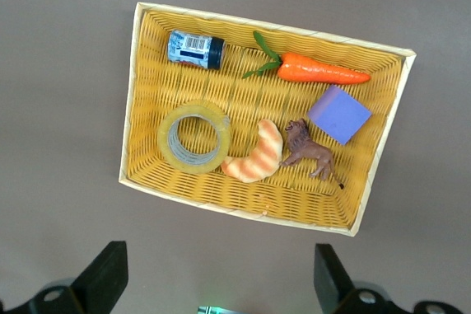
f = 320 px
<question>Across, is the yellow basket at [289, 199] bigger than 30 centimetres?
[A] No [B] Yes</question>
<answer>B</answer>
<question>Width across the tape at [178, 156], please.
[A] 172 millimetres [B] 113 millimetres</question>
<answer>B</answer>
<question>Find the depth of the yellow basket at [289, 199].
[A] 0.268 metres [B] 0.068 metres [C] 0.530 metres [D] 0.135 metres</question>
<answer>C</answer>
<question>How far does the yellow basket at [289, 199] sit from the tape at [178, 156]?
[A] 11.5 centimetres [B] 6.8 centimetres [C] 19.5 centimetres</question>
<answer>C</answer>
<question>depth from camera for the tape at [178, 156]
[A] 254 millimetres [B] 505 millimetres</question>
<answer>B</answer>
